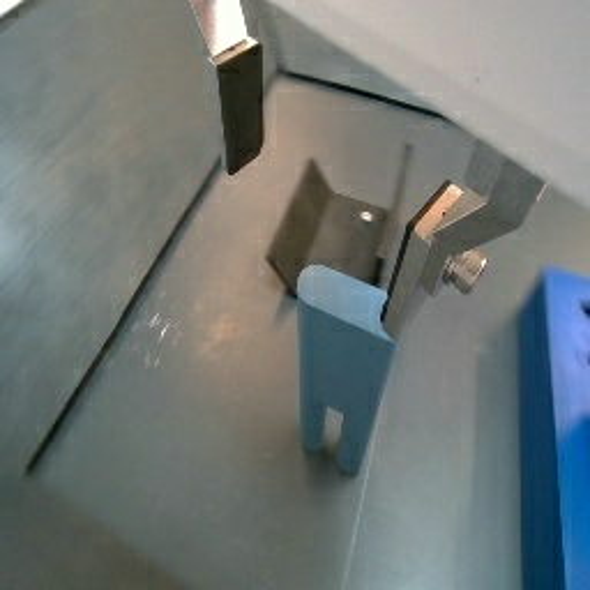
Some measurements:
depth of pixel column 415, row 229
Roughly is fine. Answer in a sentence.
Answer: The distance between the lens and pixel column 415, row 229 is 10 cm.
Give me the direct distance from pixel column 268, row 335 to pixel column 183, row 56. Roughly is fine. Answer in a sentence.
Answer: The Euclidean distance from pixel column 268, row 335 to pixel column 183, row 56 measures 30 cm.
Depth estimate for pixel column 183, row 56, please. Roughly is fine. Answer in a sentence.
Answer: In this image, the depth of pixel column 183, row 56 is roughly 45 cm.
Looking at this photo, would you say pixel column 395, row 162 is nearer to the camera than pixel column 268, row 335? Reply YES or NO.
Answer: NO
depth of pixel column 351, row 376
Roughly is fine. Answer in a sentence.
Answer: The image puts pixel column 351, row 376 at a depth of 19 cm.
If I'm looking through this camera, how far away is pixel column 63, row 346? Roughly is fine. Answer in a sentence.
Answer: Measured from the camera, pixel column 63, row 346 is 31 cm away.
Give the depth of pixel column 501, row 328 relative to the camera. Roughly is fine. Answer in a sentence.
Answer: The distance between the lens and pixel column 501, row 328 is 34 cm.
